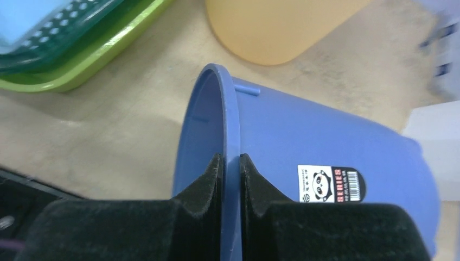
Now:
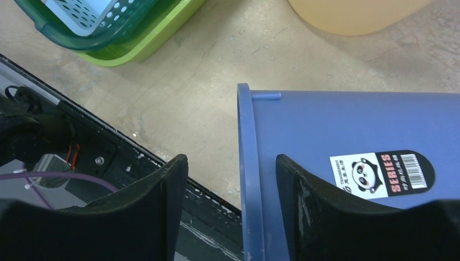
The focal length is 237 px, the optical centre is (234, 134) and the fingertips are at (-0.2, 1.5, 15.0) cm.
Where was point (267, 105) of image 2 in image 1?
[247, 99]
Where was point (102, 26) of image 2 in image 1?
[26, 45]
